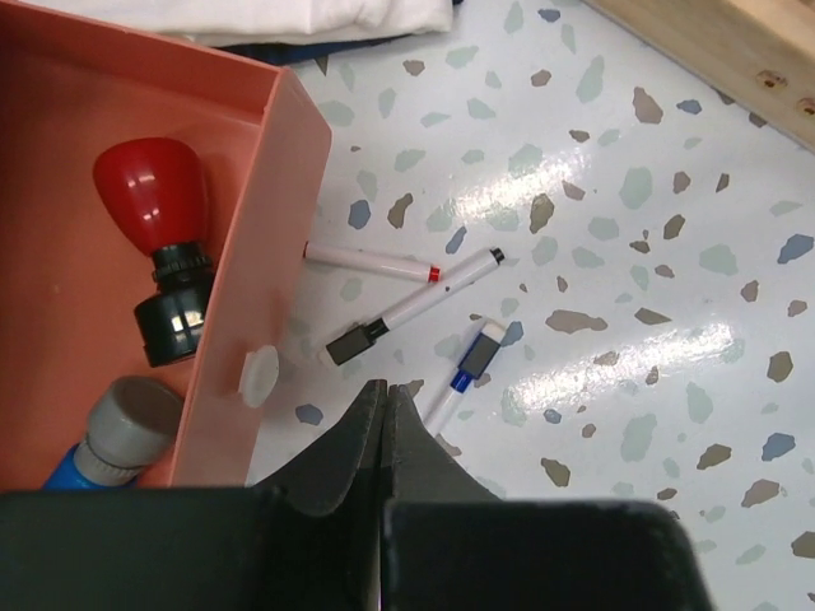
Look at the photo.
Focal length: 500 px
(1) Forward gap along the gripper's pointing direction between gripper tips and the open salmon drawer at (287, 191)? Answer in cm.
Solution: 5.3 centimetres
(2) If we only count the gripper's forward direction, how far is the red-topped stamp from the fingertips? Answer in cm.
Solution: 6.0 centimetres
(3) Report the distance the blue-capped marker at (465, 369) lies ahead of the fingertips along the gripper's heading. Answer in cm.
Solution: 6.6 centimetres
(4) How far is the black-capped marker at (414, 306) beyond where the jaws currently end, along the gripper axis? Answer in cm.
Solution: 9.6 centimetres
(5) From the tips of the fingers, how far is it to the red-tipped marker at (369, 262)? Answer in cm.
Solution: 12.8 centimetres
(6) how far away is the grey-capped tube from the camera in this shot
Answer in cm.
Solution: 17.2 centimetres
(7) how far is the grey-capped tube off the gripper centerline, left or right? Answer in cm.
Solution: 9.5 centimetres left
